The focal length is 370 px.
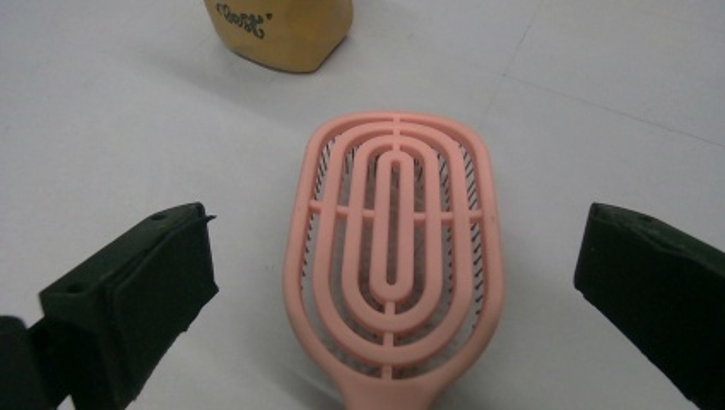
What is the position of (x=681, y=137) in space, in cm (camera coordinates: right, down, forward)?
(16.7, -3.5, 19.3)

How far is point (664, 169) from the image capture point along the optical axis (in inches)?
7.20

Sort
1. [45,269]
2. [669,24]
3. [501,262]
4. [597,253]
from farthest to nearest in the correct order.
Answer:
1. [669,24]
2. [45,269]
3. [501,262]
4. [597,253]

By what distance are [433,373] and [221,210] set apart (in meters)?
0.118

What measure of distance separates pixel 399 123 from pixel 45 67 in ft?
0.745

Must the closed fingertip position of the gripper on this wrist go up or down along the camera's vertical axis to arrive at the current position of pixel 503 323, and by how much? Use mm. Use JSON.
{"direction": "down", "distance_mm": 41}

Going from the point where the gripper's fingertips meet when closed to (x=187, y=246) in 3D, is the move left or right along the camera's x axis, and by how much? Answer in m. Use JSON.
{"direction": "left", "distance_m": 0.045}

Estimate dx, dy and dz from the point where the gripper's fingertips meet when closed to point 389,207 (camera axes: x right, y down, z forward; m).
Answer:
(0.001, -0.006, 0.026)

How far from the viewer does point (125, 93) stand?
21.5cm

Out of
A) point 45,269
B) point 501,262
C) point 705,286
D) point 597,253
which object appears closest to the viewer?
point 705,286

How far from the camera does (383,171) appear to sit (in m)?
0.144

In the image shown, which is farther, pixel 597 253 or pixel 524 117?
pixel 524 117

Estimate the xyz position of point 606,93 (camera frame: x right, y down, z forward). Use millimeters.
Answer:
(139, -63, 209)

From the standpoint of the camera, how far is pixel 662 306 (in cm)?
7.1

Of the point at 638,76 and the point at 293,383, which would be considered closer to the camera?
the point at 293,383

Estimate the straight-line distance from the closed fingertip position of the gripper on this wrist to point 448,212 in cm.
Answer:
3.1

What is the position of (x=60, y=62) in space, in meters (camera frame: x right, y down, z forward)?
(-0.187, -0.089, 0.229)

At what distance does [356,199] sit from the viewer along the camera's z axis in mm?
137

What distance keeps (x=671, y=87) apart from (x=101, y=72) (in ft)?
1.099

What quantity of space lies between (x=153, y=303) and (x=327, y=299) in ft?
0.197

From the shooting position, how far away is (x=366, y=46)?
0.762 feet

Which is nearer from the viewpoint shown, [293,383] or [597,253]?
[597,253]

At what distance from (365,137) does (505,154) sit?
80 millimetres

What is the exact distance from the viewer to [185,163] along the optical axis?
190mm

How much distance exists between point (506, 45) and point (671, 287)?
0.202m

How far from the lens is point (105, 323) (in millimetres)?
57

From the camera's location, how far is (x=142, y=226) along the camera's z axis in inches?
2.99
